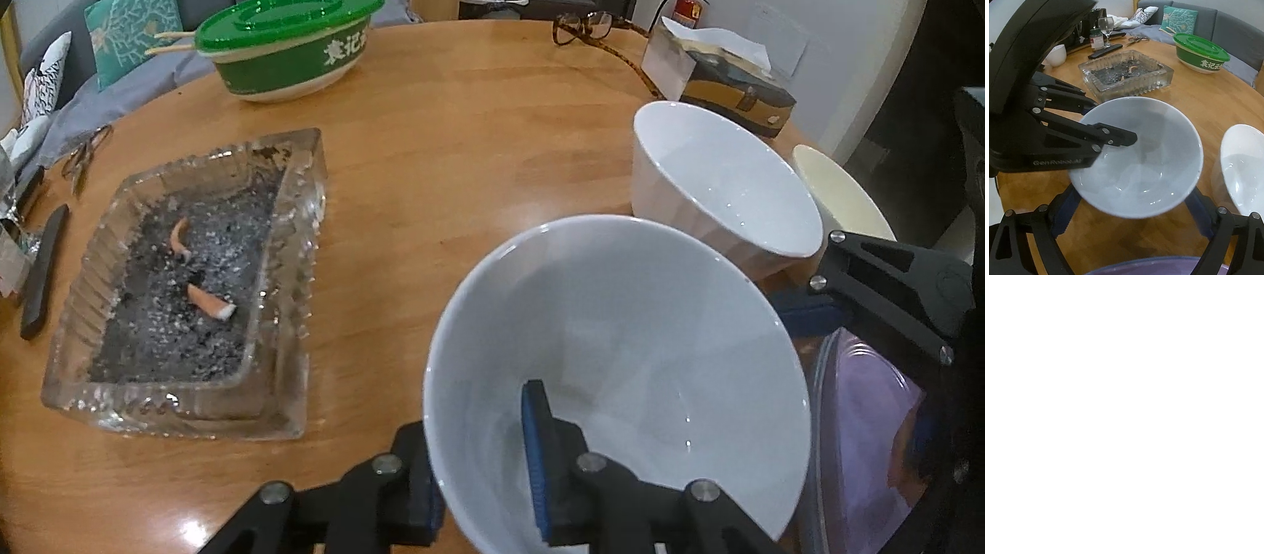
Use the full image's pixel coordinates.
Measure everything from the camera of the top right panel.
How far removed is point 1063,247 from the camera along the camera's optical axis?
0.333 ft

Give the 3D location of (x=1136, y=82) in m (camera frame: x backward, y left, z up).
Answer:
(-0.202, -0.015, 0.087)

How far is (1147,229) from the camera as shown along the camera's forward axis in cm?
11.5

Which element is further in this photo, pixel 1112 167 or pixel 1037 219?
pixel 1112 167

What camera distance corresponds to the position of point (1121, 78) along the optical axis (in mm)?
257

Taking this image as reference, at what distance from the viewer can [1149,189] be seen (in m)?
0.126

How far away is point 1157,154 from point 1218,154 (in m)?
0.068

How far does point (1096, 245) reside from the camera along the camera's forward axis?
10.6 cm

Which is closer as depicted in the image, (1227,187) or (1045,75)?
(1227,187)

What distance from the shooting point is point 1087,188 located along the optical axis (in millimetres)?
98

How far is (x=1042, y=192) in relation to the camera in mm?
141

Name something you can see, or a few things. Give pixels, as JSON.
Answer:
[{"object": "purple plate", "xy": [1153, 268]}]

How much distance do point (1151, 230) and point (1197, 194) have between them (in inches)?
2.69

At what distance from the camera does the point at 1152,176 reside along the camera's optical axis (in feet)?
0.451

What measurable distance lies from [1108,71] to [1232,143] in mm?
281

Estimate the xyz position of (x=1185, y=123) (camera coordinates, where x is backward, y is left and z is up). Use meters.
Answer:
(-0.118, -0.056, 0.013)

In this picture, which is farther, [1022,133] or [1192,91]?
[1192,91]

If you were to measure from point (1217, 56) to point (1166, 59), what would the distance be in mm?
155
